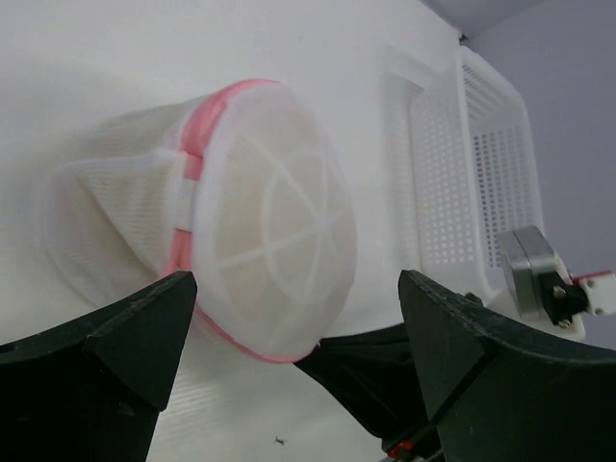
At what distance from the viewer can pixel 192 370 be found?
0.29 meters

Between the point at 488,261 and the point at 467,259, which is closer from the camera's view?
the point at 467,259

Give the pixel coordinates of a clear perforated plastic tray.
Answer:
[481, 165]

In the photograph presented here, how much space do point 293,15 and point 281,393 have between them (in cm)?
40.1

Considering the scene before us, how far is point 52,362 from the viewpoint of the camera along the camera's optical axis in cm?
6.8

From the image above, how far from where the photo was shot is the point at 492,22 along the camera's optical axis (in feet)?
2.39

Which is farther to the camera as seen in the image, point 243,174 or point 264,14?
point 264,14

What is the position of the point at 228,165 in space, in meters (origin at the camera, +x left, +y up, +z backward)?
(0.038, 0.032, -0.182)

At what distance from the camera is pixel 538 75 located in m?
0.69

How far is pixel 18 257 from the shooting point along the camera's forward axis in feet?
0.75

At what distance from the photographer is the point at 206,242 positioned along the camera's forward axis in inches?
6.87

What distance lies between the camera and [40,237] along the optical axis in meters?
0.24

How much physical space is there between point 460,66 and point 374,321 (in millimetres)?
350

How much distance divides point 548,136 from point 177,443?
2.469 ft

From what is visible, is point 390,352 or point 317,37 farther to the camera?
point 317,37

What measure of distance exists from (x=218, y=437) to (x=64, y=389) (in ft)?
0.87

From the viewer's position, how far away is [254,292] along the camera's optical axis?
196mm

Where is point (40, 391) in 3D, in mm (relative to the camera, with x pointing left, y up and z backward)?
(47, -28, -65)
